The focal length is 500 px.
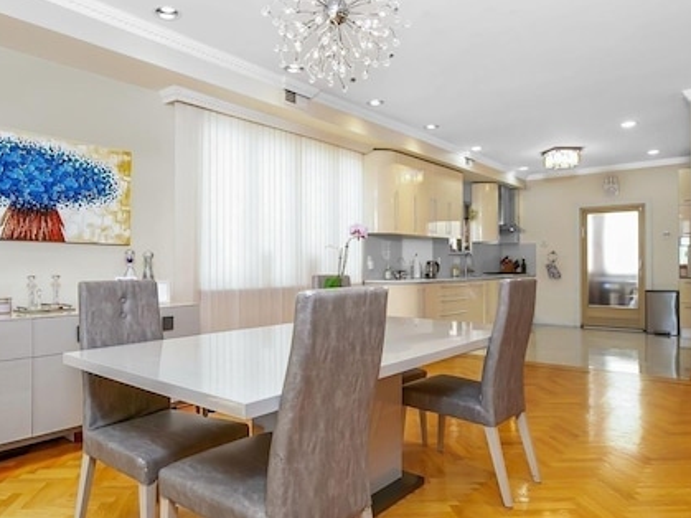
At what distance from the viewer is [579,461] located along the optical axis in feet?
9.40

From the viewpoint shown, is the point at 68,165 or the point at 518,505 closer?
the point at 518,505

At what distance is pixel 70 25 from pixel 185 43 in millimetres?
797

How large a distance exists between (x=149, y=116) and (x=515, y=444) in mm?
3400

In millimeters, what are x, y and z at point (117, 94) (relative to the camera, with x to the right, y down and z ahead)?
(-1663, -1194, 3540)

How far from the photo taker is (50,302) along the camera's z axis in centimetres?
315

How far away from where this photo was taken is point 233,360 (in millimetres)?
1736

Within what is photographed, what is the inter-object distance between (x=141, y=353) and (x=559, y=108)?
191 inches

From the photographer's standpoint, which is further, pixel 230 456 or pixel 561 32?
pixel 561 32

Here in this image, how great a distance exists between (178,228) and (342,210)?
6.97ft

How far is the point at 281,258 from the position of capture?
15.4 feet

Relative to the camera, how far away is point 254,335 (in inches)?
95.0

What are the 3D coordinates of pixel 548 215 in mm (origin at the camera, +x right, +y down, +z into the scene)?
(3364, -730, 8851)

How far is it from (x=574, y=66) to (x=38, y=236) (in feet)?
13.6

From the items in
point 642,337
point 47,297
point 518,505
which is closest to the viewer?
point 518,505

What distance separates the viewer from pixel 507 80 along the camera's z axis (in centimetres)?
442

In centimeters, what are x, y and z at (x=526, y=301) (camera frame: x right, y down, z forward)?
(86, 20, 251)

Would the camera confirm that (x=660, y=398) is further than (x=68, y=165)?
Yes

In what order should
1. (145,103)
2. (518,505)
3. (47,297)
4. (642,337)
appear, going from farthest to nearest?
(642,337) > (145,103) > (47,297) > (518,505)

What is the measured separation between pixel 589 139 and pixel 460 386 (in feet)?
16.7

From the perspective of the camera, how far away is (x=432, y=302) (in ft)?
20.1

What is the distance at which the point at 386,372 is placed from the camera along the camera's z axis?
5.48ft

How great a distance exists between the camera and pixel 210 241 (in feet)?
13.3
